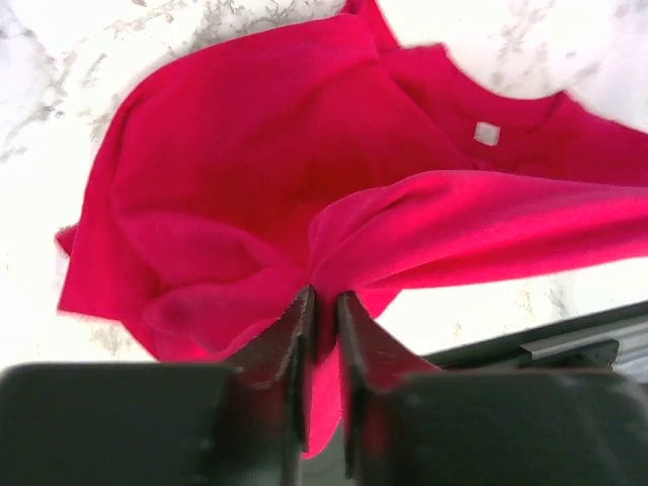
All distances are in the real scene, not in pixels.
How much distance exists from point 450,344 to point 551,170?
0.35 meters

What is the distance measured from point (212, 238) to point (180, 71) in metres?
0.11

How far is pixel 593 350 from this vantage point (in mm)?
546

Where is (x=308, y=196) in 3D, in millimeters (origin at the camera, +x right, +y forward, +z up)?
(-16, 304, 36)

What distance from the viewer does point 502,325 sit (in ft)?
1.53

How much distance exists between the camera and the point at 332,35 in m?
0.28

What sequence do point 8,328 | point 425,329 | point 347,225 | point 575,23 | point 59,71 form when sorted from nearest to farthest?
point 425,329, point 347,225, point 59,71, point 8,328, point 575,23

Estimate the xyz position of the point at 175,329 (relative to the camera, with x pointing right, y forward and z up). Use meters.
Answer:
(-0.103, 0.265, -0.057)

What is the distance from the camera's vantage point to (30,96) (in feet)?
0.77

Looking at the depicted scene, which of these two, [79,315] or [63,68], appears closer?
[63,68]

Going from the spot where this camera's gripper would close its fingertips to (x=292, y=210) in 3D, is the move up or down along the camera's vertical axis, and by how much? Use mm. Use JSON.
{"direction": "up", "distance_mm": 45}

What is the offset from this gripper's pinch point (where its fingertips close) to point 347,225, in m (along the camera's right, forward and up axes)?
(0.009, 0.013, 0.026)

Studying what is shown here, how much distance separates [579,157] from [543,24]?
0.13m

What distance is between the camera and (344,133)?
12.01 inches

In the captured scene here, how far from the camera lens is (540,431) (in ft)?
0.12

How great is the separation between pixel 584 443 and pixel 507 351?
50.8 cm

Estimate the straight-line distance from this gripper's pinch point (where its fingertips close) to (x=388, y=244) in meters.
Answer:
0.03

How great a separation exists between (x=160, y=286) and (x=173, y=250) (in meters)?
0.03

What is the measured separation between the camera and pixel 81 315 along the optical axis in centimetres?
27.4

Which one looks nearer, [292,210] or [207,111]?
[207,111]

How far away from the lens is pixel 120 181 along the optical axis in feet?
0.85

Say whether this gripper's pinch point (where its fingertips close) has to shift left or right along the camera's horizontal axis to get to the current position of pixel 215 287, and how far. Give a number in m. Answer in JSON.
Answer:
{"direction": "left", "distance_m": 0.075}

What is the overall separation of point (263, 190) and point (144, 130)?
0.289 ft

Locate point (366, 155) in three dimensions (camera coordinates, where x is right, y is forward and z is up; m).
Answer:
(0.029, 0.314, 0.071)

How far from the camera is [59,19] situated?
0.23 metres

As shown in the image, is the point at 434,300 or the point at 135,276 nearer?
the point at 135,276

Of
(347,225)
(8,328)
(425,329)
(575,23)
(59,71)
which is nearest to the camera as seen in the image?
(425,329)
